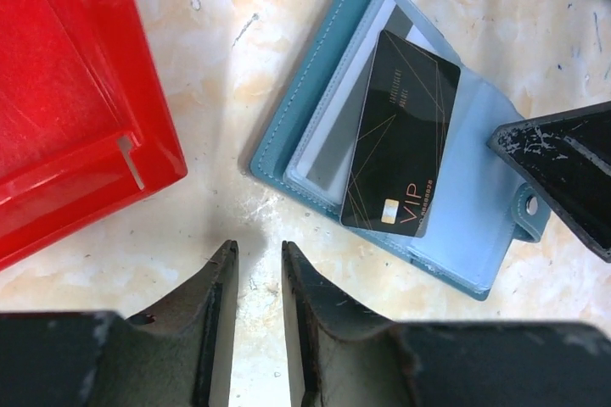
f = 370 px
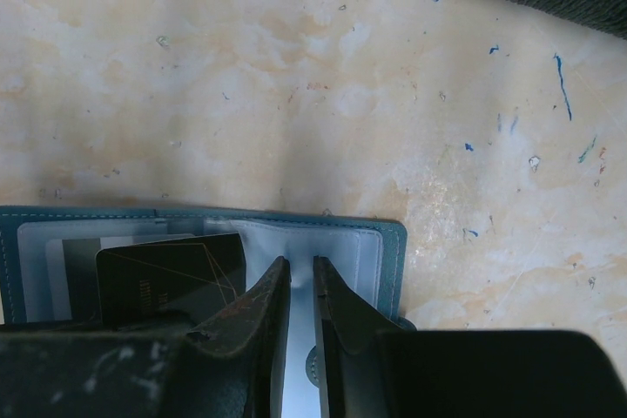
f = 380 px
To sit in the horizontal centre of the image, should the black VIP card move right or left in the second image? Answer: Right.
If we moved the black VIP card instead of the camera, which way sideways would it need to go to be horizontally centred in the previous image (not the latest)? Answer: Left.
